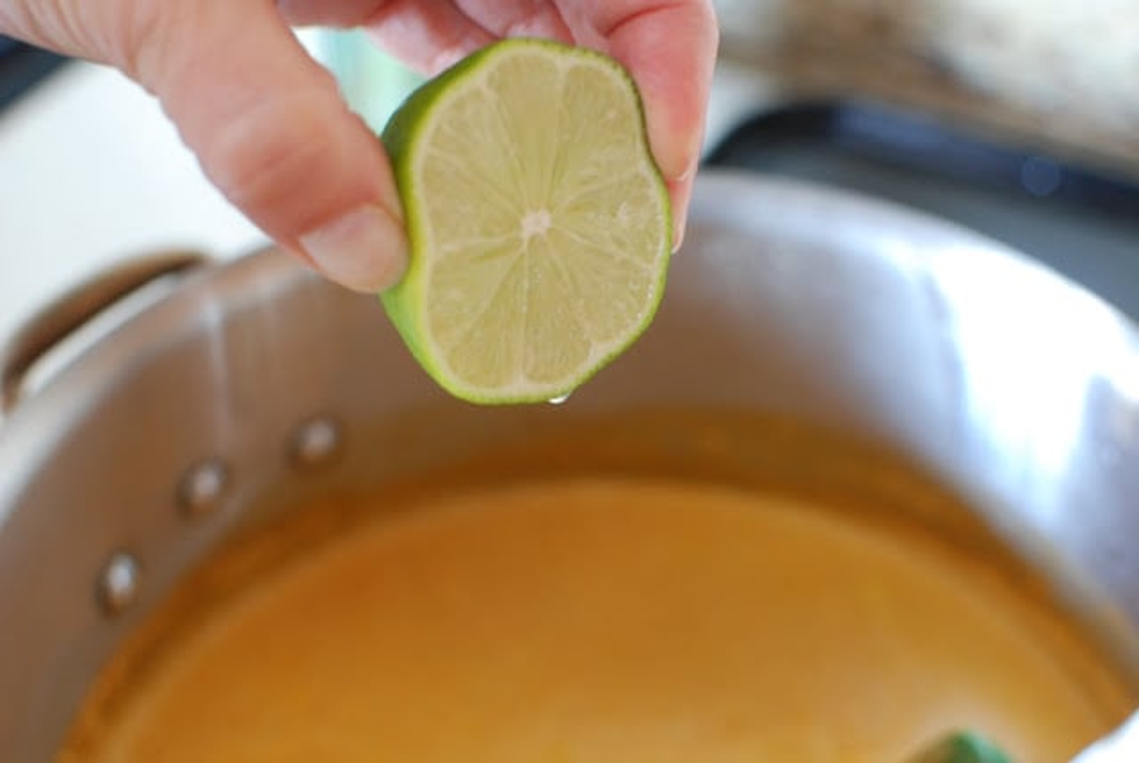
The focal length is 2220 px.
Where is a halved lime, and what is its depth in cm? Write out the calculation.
Location: (525, 221)
Edge pixels: (515, 399), (536, 40)
Apparent size = sqrt((536 - 515)^2 + (399 - 40)^2) = 360 px
Physical size ≈ 5.0 cm
Distance = focal length * physical size / apparent size = 2220 * 5.0 / 360 = 30.8 cm
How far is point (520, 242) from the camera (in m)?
0.31
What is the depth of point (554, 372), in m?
0.32
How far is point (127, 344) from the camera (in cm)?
39.6
